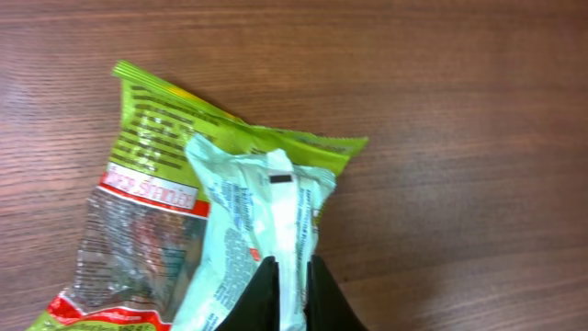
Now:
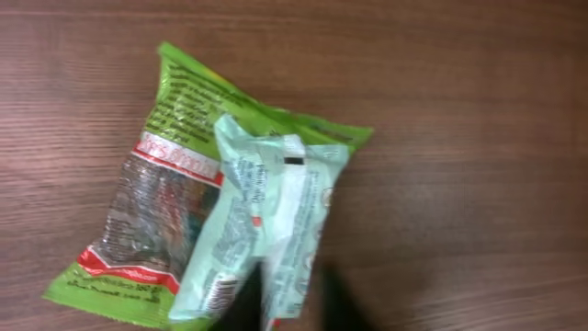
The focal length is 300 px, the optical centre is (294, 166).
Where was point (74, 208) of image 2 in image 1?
[41, 236]
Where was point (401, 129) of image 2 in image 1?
[399, 125]
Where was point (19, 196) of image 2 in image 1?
out of view
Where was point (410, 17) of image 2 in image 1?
out of view
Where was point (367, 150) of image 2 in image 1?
[363, 151]
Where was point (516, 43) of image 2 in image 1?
[529, 20]
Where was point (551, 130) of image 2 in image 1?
[569, 115]
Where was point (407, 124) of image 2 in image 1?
[406, 120]
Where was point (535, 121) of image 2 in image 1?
[550, 107]
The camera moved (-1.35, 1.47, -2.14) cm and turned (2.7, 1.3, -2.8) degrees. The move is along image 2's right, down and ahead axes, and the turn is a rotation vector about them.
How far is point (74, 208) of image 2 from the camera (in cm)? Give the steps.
Same point in image 1: (41, 236)
Lens distortion: small
Corrected for the turn = (41, 236) rotated by (-2.7, -1.3, 2.8) degrees = (23, 240)
Parallax in x = 23 - 74 = -51 px
Pixels from centre = 23 - 294 = -271 px
Depth = (focal length * move right - pixels from centre * move ahead) / parallax = (300 * (-1.35) - (-271) * (-2.14)) / (-51) = (-405 - 579.94) / (-51) = -984.94 / (-51) = 19.3 cm
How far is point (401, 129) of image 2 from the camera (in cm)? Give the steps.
Same point in image 1: (399, 125)
Lens distortion: small
Corrected for the turn = (399, 125) rotated by (-2.7, -1.3, 2.8) degrees = (392, 145)
Parallax in y = 145 - 129 = 16 px
Pixels from centre = 145 - 166 = -21 px
Depth = (focal length * move down - pixels from centre * move ahead) / parallax = (300 * 1.47 - (-21) * (-2.14)) / 16 = (441 - 44.94) / 16 = 396.06 / 16 = 24.8 cm
